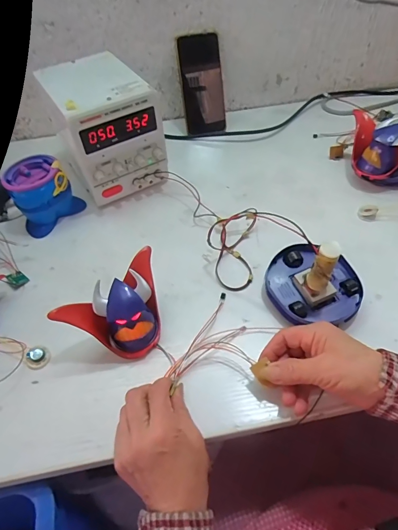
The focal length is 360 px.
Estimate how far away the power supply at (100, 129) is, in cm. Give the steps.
Opposite edges: (80, 58), (141, 190)
Actual size ≈ 22.6 cm
Size in pixels = √((141 - 80)² + (190 - 58)²) = 145 px
Distance = focal length × actual size / size in pixels = 360 × 22.6 / 145 = 56.1 cm
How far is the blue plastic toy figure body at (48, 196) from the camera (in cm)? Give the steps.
Opposite edges: (11, 165), (53, 228)
Actual size ≈ 11.3 cm
Size in pixels = √((53 - 11)² + (228 - 165)²) = 76 px
Distance = focal length × actual size / size in pixels = 360 × 11.3 / 76 = 53.5 cm
